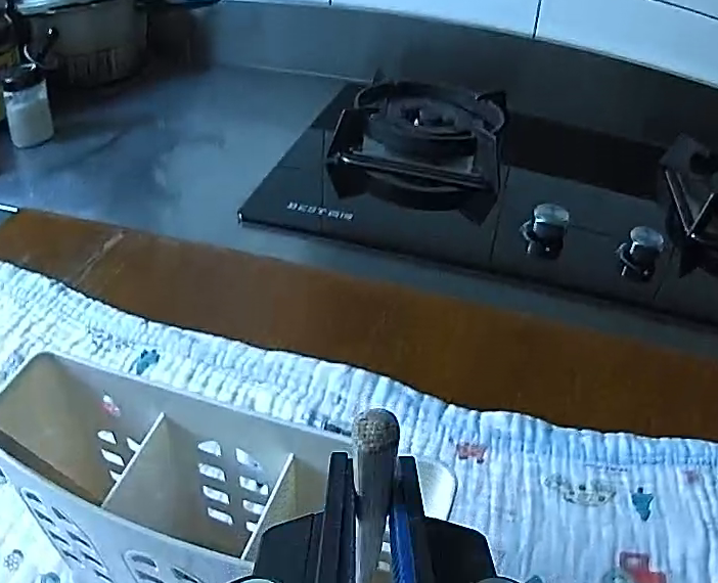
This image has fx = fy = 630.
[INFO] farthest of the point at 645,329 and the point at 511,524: the point at 645,329
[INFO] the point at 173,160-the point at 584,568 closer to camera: the point at 584,568
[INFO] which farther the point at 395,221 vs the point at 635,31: the point at 635,31
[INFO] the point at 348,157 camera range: 0.744 m
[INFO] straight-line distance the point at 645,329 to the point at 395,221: 0.280 m
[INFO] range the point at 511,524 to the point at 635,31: 0.790 m
